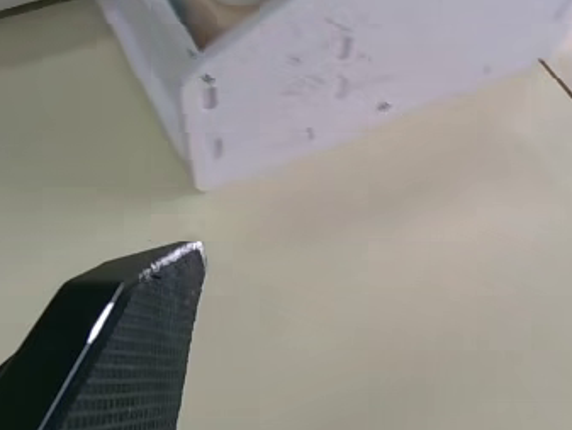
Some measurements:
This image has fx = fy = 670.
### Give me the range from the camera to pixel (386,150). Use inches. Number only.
11.6

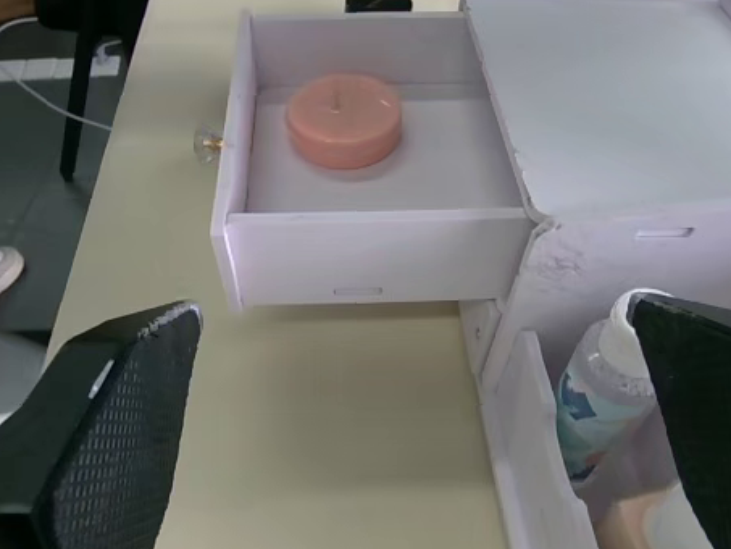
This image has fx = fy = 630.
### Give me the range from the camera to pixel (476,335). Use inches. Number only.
11.5

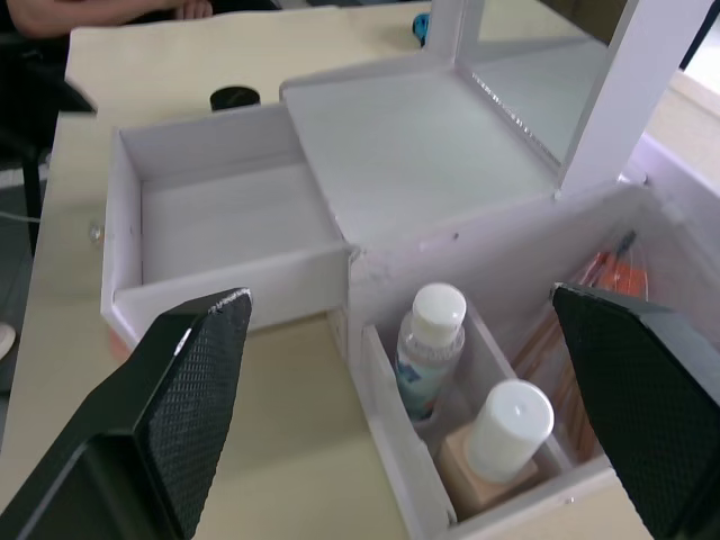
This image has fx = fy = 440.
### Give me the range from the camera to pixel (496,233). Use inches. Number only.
8.9

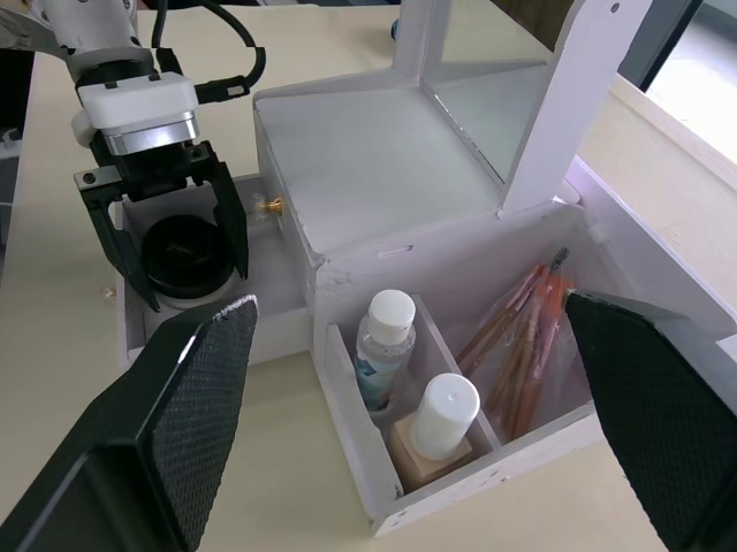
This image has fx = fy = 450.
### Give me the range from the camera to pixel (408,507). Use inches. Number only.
8.5

